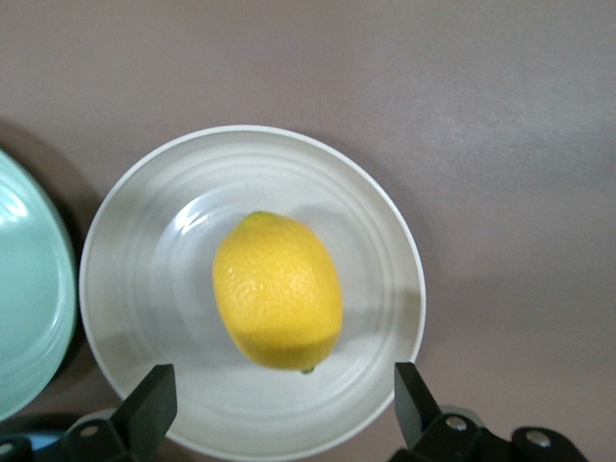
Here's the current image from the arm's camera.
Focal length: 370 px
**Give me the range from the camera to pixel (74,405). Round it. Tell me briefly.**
Around 25 cm.

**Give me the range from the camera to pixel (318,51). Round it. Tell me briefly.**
Around 21 cm.

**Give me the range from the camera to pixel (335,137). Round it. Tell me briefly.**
Around 21 cm.

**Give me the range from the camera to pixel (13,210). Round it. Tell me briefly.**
Around 23 cm.

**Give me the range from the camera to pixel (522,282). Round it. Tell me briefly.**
Around 22 cm.

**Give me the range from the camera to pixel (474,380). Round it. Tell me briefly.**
Around 23 cm.

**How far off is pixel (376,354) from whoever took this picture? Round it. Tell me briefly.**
22 cm from the camera.

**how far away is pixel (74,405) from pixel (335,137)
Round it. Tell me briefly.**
About 25 cm.

